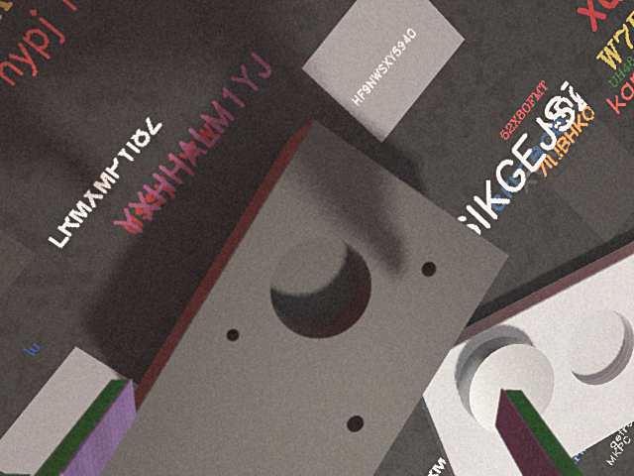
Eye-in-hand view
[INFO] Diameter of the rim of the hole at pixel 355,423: 6 mm
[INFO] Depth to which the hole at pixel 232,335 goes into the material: 7 mm
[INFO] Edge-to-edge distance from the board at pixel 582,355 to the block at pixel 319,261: 18 mm
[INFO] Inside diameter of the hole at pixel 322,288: 33 mm
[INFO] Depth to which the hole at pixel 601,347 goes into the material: 5 mm
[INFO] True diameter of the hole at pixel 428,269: 5 mm
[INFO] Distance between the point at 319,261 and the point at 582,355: 157 mm
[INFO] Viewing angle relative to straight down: 14°
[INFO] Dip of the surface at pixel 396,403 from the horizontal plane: 0°
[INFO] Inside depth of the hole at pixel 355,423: 4 mm
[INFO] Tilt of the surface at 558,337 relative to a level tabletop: 0°
